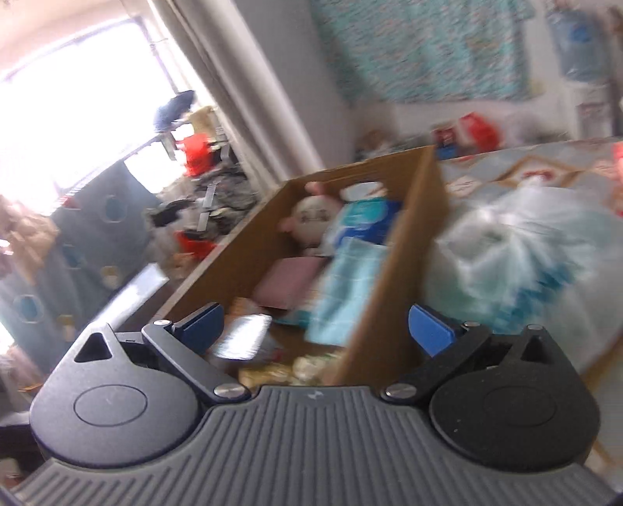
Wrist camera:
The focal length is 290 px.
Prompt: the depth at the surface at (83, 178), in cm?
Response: 179.0 cm.

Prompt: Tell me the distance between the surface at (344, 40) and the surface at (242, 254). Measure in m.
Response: 1.658 m.

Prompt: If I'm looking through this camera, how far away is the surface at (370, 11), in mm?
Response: 1310 mm.

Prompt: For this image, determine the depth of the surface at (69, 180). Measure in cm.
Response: 169.5 cm.

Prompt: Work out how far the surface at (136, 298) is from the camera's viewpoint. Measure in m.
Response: 0.988 m.

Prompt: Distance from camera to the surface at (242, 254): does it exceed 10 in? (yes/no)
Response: Yes.

